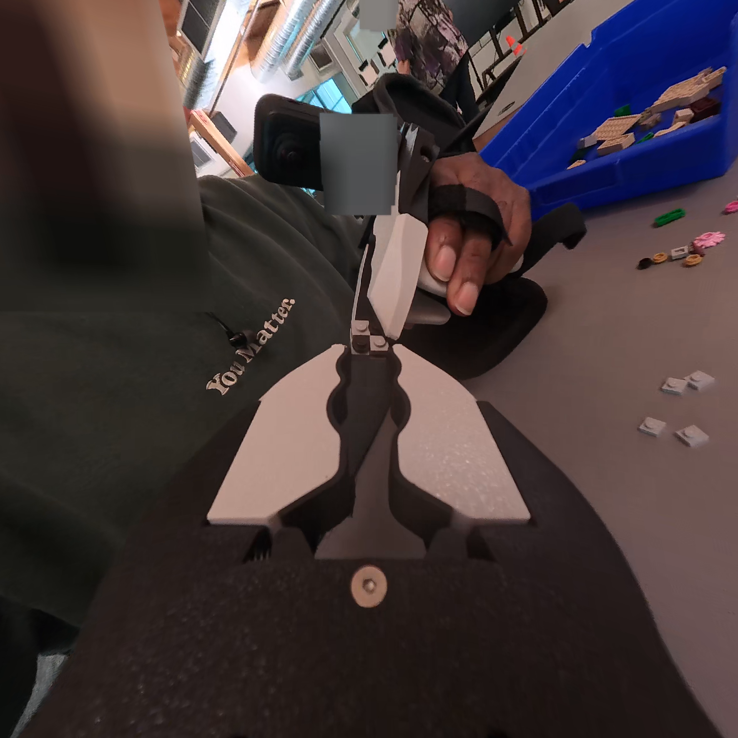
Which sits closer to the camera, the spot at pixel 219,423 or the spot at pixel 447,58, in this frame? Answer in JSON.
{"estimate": "spot at pixel 219,423"}

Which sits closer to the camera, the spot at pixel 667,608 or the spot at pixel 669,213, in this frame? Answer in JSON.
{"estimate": "spot at pixel 667,608"}

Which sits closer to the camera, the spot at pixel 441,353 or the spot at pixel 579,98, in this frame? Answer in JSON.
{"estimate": "spot at pixel 441,353"}

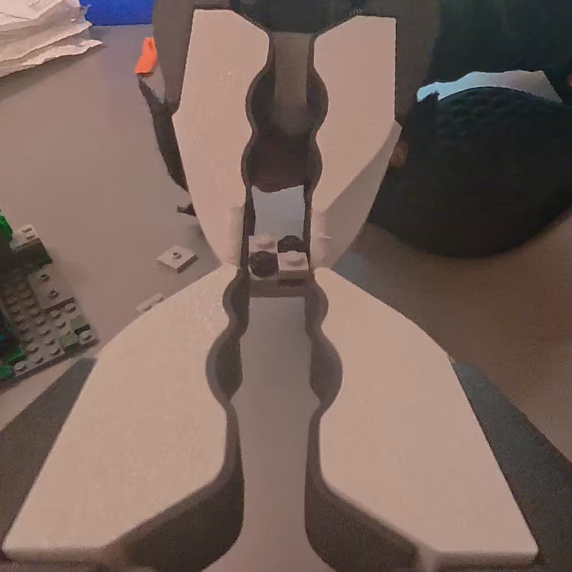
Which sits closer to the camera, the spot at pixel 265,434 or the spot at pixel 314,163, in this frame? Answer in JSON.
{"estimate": "spot at pixel 314,163"}

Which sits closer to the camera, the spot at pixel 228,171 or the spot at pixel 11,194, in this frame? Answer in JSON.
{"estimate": "spot at pixel 228,171"}

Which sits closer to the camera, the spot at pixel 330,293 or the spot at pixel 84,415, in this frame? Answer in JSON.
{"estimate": "spot at pixel 84,415"}

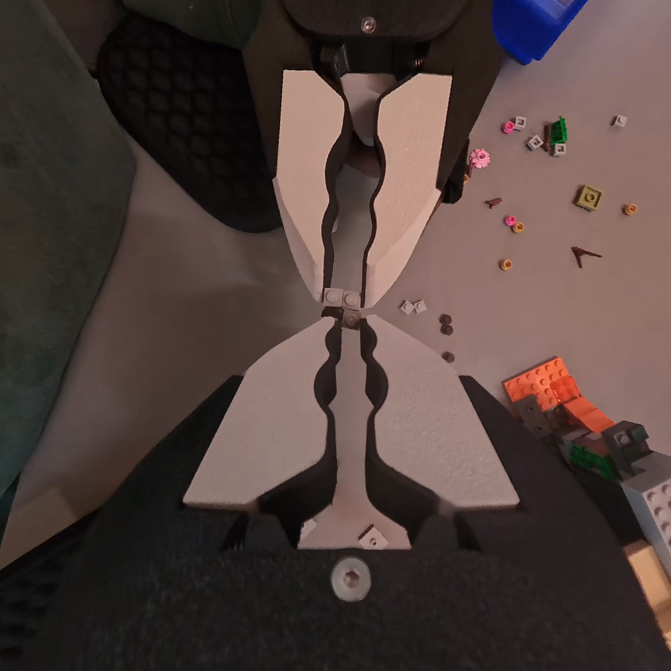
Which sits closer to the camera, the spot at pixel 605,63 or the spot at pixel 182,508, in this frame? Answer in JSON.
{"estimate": "spot at pixel 182,508"}

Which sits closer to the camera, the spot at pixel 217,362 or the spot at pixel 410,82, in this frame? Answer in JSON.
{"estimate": "spot at pixel 410,82"}

